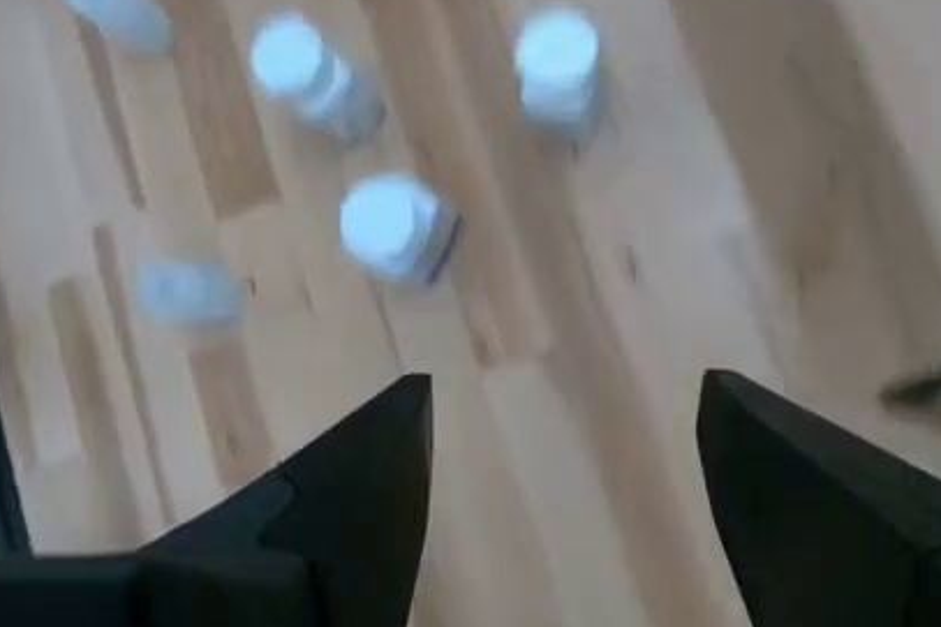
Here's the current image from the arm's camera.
### Tell me the along-axis distance from the gripper's tips to the white bottle near (x=306, y=75). Report lengths in mm.
~301 millimeters

### Where's the white bottle near (x=306, y=75) relative to the claw, left or right?
left

### In camera terms, does the TCP go up or down to point at the white bottle near (x=306, y=75)?
up

